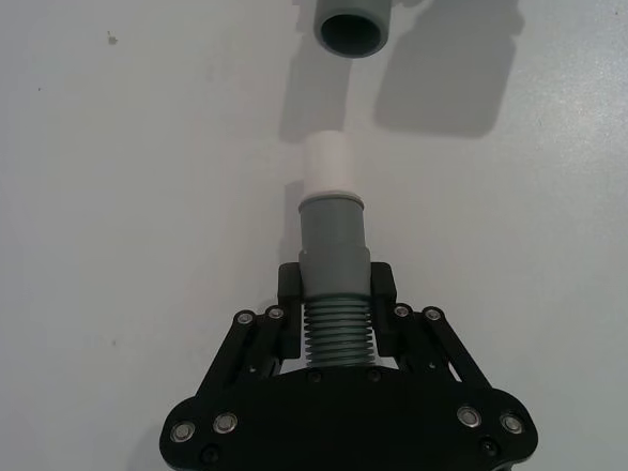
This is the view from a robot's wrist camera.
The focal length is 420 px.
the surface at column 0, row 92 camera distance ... 251mm
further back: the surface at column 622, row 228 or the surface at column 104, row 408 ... the surface at column 104, row 408
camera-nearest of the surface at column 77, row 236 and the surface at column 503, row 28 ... the surface at column 503, row 28
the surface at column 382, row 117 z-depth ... 200mm
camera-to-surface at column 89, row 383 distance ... 216mm
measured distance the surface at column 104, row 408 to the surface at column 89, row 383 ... 15mm
